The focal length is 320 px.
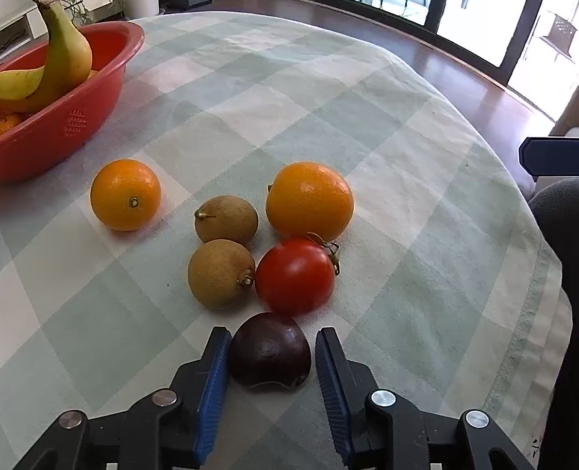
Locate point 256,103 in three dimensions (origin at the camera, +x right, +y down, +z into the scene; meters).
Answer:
(-0.024, -0.100, 0.227)

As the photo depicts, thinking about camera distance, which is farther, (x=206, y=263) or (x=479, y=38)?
(x=479, y=38)

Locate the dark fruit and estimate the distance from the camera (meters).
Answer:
[270,357], 0.101 meters

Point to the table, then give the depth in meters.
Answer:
[412,144], 0.218 meters

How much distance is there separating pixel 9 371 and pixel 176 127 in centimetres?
18.7

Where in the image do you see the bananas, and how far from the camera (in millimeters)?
(51, 66), 129 millimeters

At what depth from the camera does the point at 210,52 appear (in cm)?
28.4

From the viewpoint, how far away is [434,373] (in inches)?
4.78

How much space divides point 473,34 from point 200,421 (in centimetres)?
239.8

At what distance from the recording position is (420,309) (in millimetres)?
139

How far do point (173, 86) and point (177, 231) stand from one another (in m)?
0.157

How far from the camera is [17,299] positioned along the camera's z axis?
12.5cm

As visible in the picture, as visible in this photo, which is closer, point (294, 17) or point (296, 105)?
point (296, 105)

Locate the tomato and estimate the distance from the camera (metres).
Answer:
(294, 276), 0.120 metres

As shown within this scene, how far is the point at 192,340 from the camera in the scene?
12.6cm

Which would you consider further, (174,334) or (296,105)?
(296,105)

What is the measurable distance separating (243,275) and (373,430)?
0.078 m

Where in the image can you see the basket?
[40, 107]

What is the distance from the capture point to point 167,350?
122mm

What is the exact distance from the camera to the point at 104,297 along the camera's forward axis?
133 millimetres

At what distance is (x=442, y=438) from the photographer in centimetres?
6.2

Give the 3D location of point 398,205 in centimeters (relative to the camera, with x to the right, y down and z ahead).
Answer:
(6.3, -1.7, 17.8)

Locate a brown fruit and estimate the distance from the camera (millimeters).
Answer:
(227, 219), 138 millimeters
